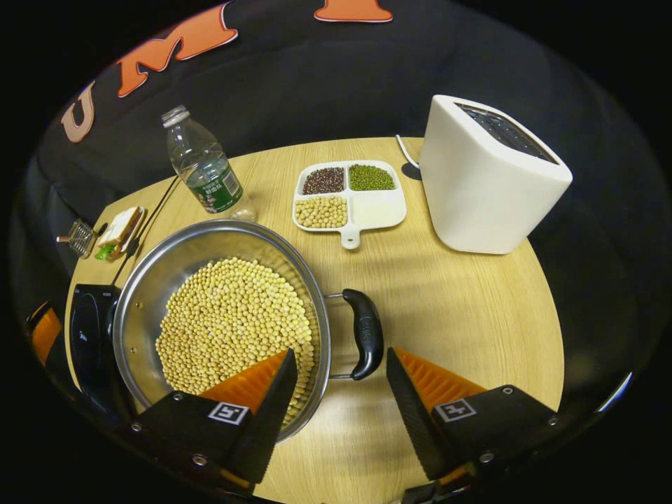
Prompt: What is the distance between the soybean-filled steel pot at (x=225, y=315) and pixel (x=159, y=337), measured point to point in millimetres? Just the number.
Response: 116

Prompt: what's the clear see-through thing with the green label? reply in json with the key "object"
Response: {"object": "plastic bottle"}

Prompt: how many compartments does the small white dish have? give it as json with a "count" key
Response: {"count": 4}

Prompt: How far back from the lens is the soybean-filled steel pot at (x=225, y=315) in millimetres? Just the number.
Response: 238

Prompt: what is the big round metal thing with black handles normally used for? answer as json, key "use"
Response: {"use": "cooking food"}

